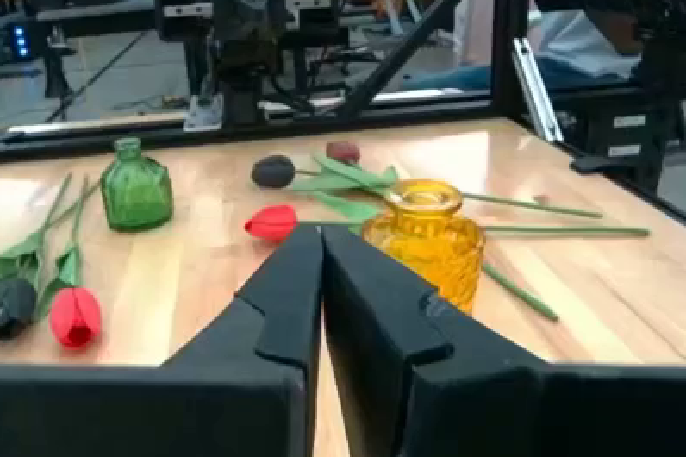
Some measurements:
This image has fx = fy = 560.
Question: Would you mind estimating how wide the green vase located at 137,192 is?
(a) 2.5 in
(b) 9.7 in
(c) 4.9 in
Answer: a

Question: How broad is the red tulip located at 76,309?
(a) 2.9 in
(b) 1.3 in
(c) 0.6 in
(d) 0.3 in
Answer: b

Question: Tell me which of the near-black tulip located at 11,297 and the green vase located at 137,192 sits nearer to the lens.
(a) the green vase
(b) the near-black tulip
Answer: b

